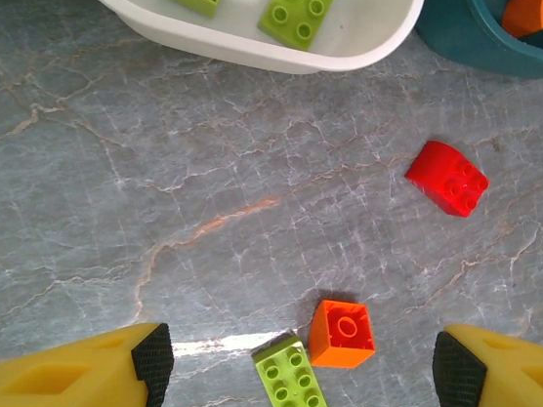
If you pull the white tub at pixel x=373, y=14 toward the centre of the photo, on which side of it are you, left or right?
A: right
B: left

B

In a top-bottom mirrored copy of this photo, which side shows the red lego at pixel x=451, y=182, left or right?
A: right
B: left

A

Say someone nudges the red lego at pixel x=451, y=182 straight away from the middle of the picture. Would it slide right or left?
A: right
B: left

A

